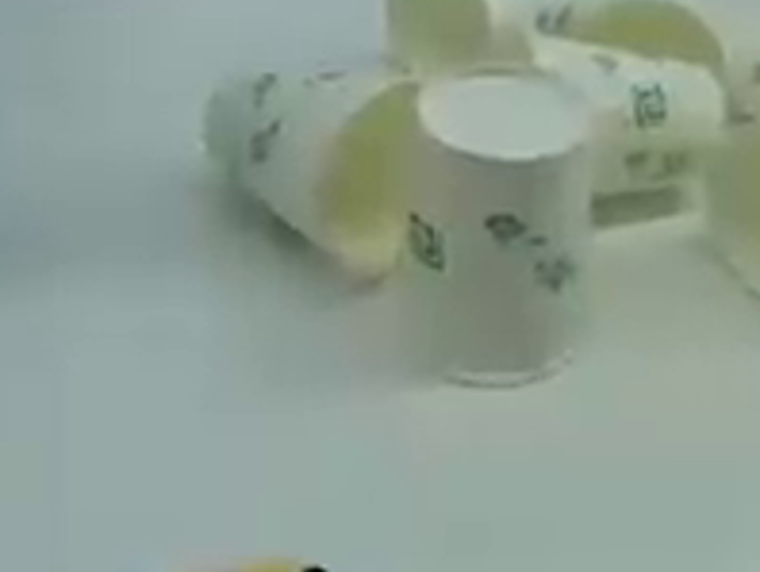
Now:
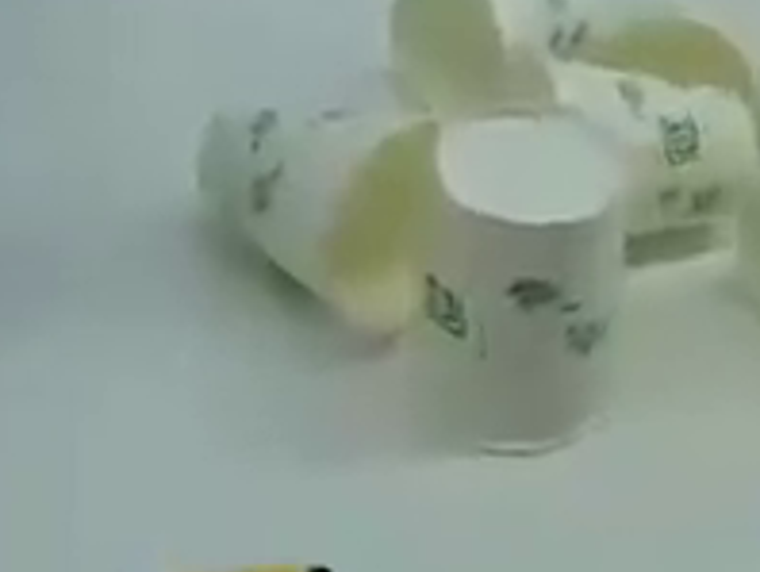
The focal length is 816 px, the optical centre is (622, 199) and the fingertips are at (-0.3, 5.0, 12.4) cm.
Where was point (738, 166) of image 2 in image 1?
[705, 132]
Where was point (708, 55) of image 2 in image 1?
[681, 33]
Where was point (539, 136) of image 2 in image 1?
[515, 90]
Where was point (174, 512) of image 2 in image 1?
[173, 443]
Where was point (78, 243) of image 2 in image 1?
[88, 201]
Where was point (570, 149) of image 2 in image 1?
[543, 101]
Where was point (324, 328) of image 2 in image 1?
[317, 272]
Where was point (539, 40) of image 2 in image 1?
[525, 20]
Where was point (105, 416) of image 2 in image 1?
[110, 354]
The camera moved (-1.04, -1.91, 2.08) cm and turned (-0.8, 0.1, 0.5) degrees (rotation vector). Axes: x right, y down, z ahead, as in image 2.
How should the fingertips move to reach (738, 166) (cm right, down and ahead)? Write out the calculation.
Same point in image 1: (705, 132)
Lens distortion: small
With the camera's turn undone = (705, 132) rotated by (0.8, -0.1, -0.5) degrees = (703, 120)
Parallax in y = 120 - 166 = -46 px
Pixels from centre = 120 - 199 = -79 px
Depth = (focal length × move down - pixels from centre × move ahead) / parallax = (816 × (-1.91) - (-79) × 2.08) / (-46) = (-1558.56 - (-164.32)) / (-46) = -1394.24 / (-46) = 30.3 cm
Right of the camera = (x - centre x) × depth / focal length = (738 - 622) × 30.3 / 816 = 4.3 cm
Down from the camera = (y - centre y) × depth / focal length = (166 - 199) × 30.3 / 816 = -1.2 cm
From the fingertips = (right, down, depth) - fingertips = (4.3, -1.2, 30.3) - (-0.3, 5.0, 12.4) = (4.6, -6.2, 17.9) cm
Between the fingers? no
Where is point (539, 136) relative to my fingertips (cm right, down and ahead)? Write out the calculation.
Same point in image 1: (515, 90)
Lens distortion: small
With the camera's turn undone = (515, 90) rotated by (0.8, -0.1, -0.5) degrees = (512, 79)
Parallax in y = 79 - 136 = -57 px
Pixels from centre = 79 - 199 = -120 px
Depth = (focal length × move down - pixels from centre × move ahead) / parallax = (816 × (-1.91) - (-120) × 2.08) / (-57) = (-1558.56 - (-249.6)) / (-57) = -1308.96 / (-57) = 23.0 cm
Right of the camera = (x - centre x) × depth / focal length = (539 - 622) × 23.0 / 816 = -2.3 cm
Down from the camera = (y - centre y) × depth / focal length = (136 - 199) × 23.0 / 816 = -1.8 cm
From the fingertips = (right, down, depth) - fingertips = (-2.3, -1.8, 23.0) - (-0.3, 5.0, 12.4) = (-2.0, -6.8, 10.6) cm
Between the fingers? no
